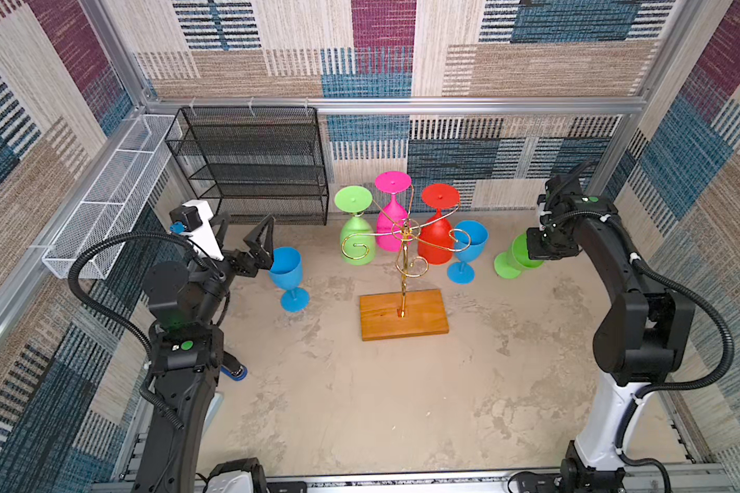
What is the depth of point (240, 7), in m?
0.794
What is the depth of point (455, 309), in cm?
101.9
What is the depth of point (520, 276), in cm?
106.5
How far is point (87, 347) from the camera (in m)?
0.769
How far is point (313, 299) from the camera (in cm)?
104.7
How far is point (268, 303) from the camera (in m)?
1.037
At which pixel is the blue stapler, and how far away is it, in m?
(231, 367), 0.875 m
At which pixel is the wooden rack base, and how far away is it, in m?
(395, 314), 0.989 m
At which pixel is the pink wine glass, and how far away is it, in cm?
(393, 226), 76.8 cm
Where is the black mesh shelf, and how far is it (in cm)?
(242, 160), 110.5 cm
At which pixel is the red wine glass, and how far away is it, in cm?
(436, 238), 84.0 cm
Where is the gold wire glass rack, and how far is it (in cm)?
(407, 267), 79.4 cm
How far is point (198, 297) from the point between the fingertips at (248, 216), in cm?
18.5
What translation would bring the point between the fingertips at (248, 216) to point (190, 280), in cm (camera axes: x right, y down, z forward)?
-2.0, 10.0, -16.6
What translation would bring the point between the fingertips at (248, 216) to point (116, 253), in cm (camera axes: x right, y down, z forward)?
-24.4, 6.5, 2.5
